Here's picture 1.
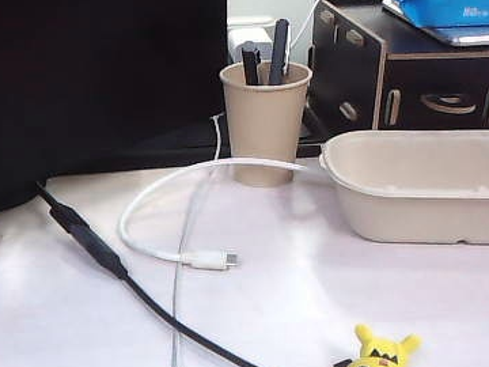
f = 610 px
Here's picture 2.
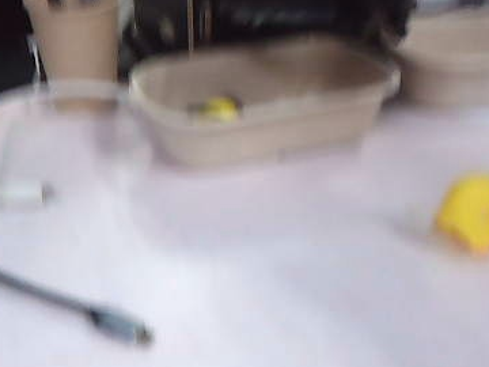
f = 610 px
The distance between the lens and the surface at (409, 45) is 56.0 cm.
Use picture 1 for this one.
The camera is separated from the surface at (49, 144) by 44.5 cm.
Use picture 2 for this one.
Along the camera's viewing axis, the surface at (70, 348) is 28.5 cm out.
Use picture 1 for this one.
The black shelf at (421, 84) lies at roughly 50.3 cm from the camera.
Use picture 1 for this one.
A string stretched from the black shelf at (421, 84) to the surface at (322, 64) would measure 15.5 cm.
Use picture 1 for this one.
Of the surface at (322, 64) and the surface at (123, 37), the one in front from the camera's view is the surface at (123, 37).
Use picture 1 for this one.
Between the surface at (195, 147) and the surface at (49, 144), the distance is 16.5 cm.
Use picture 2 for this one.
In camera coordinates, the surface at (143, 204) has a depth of 38.9 cm.
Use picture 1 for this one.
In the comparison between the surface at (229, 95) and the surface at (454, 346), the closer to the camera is the surface at (454, 346).
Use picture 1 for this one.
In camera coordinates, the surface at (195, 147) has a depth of 57.9 cm.
